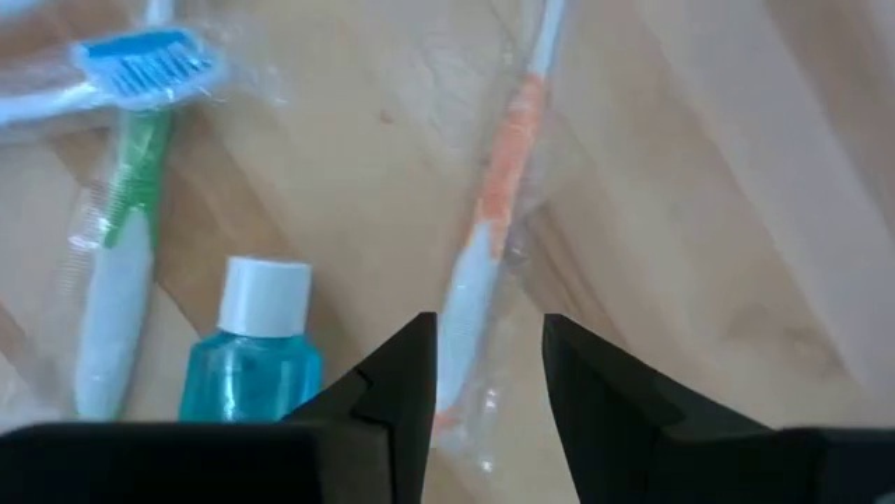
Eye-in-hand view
alignment offset from the gripper's centerline to the green toothbrush @ (120, 266) - left by 3.9 in, then up by 0.4 in
fingertip distance (the small blue bottle @ (252, 371)) - 2.5 in
fingertips to the wrapped orange toothbrush @ (488, 240) - 1.7 in
